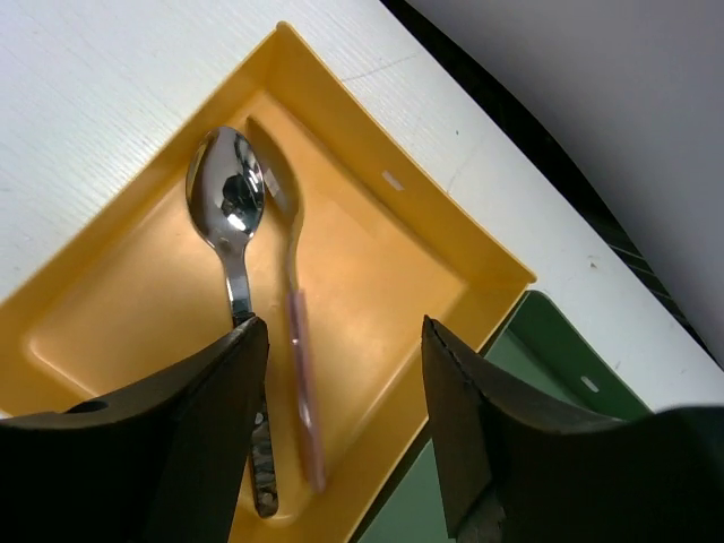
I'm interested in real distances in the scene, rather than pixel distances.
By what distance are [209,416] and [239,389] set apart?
0.070 feet

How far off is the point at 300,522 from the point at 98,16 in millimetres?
297

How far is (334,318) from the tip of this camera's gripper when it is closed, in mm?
121

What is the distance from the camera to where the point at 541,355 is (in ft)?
1.02

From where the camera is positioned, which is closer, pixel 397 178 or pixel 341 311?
pixel 397 178

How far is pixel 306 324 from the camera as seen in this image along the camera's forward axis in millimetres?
261

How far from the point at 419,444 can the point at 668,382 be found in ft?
0.86

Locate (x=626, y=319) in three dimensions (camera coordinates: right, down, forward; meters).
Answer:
(0.209, 0.033, 0.349)

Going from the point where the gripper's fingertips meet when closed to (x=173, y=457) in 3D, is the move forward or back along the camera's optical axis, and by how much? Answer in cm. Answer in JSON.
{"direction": "back", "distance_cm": 7.4}

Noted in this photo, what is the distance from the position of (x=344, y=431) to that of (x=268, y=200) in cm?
14.5

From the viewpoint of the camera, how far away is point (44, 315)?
0.718 ft

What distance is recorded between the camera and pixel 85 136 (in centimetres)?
22.8

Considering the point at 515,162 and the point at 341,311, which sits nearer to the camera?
the point at 341,311

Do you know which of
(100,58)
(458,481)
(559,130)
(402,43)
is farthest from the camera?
(559,130)

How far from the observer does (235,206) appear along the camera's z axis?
0.24m

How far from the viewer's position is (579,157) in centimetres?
32.1

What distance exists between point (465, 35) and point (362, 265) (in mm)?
172

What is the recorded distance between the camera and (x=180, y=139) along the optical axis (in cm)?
20.3

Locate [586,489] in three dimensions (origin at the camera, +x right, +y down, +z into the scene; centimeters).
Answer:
(2.4, 2.3, 4.7)

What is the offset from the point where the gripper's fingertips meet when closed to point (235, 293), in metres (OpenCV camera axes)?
(-0.064, -0.008, 0.097)

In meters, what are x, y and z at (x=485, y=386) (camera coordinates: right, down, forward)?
(0.025, 0.022, 0.088)

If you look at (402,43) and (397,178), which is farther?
(402,43)

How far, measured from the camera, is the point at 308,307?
10.40 inches

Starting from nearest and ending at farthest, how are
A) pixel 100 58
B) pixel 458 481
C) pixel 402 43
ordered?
pixel 458 481 < pixel 100 58 < pixel 402 43

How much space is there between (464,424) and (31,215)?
23.7cm

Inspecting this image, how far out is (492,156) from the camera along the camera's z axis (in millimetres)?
309

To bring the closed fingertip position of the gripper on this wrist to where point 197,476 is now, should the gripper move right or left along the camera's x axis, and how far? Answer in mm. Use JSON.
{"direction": "left", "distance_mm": 26}
